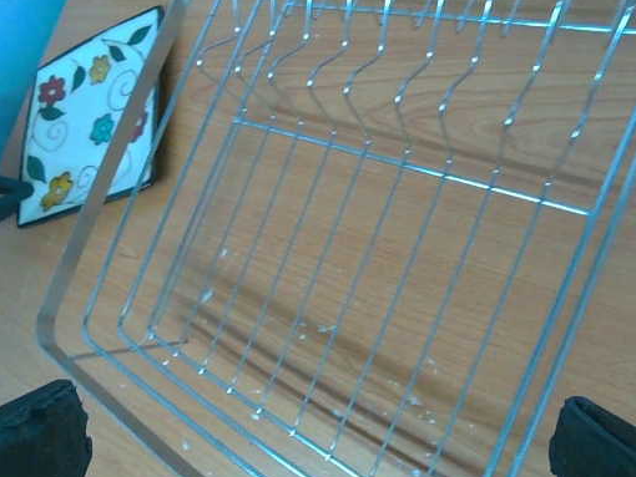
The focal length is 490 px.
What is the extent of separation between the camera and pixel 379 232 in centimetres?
35.0

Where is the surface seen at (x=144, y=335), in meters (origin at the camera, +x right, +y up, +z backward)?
(-0.157, -0.088, -0.438)

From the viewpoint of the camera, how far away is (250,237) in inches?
15.95

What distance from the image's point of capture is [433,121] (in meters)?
0.350

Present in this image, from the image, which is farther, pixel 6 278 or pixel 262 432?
pixel 6 278

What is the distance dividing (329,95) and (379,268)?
0.153m

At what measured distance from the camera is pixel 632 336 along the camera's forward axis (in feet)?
0.864

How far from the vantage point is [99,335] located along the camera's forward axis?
1.531ft

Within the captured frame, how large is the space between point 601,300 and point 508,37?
187mm

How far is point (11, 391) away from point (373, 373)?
41.4 cm

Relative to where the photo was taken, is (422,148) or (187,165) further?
(187,165)

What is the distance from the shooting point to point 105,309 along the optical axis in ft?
1.543

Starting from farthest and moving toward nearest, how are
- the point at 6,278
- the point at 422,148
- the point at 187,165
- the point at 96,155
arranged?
the point at 6,278, the point at 96,155, the point at 187,165, the point at 422,148

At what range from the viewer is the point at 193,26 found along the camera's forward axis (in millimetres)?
504

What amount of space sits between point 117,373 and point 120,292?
0.076m

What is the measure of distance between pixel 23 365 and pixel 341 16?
0.476m

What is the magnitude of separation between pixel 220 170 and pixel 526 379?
0.984ft

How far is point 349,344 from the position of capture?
34.1cm

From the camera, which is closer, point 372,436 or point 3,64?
point 372,436

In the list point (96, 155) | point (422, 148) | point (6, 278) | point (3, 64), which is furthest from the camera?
point (3, 64)

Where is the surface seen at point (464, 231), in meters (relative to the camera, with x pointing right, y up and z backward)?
(0.096, 0.005, -0.321)

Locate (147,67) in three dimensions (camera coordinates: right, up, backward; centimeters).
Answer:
(-11.9, 12.0, -34.1)

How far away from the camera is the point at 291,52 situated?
0.426 metres
